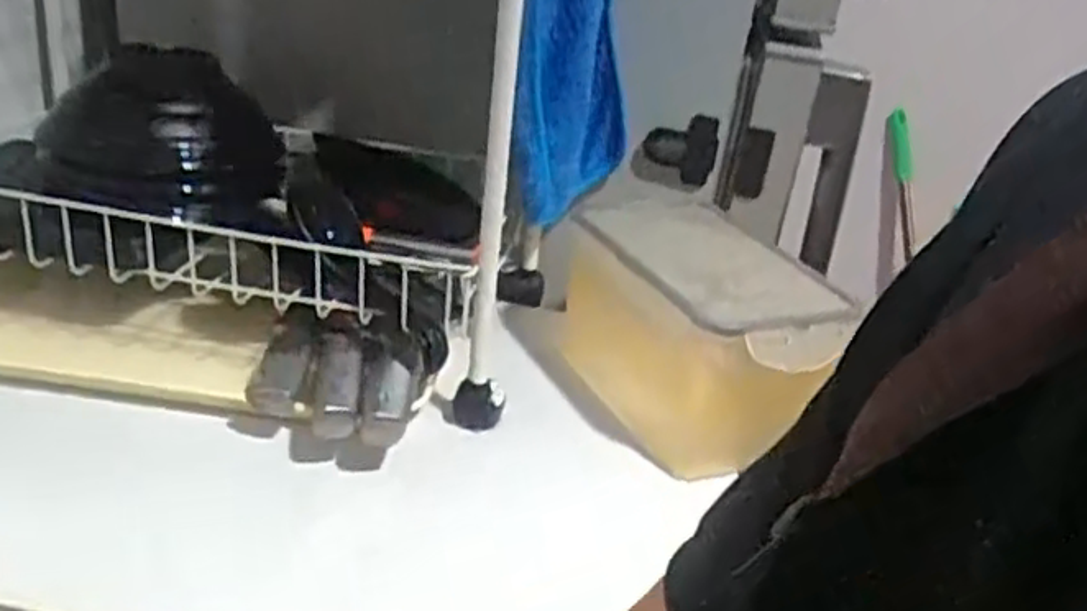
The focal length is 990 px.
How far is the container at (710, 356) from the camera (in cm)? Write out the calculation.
Edges: (572, 218), (826, 379)
Actual size ~ 20.8 cm
Size in the image = sqrt((826 - 572)**2 + (379 - 218)**2) = 301 px
Distance = focal length * actual size / size in the image = 990 * 20.8 / 301 = 68.4 cm
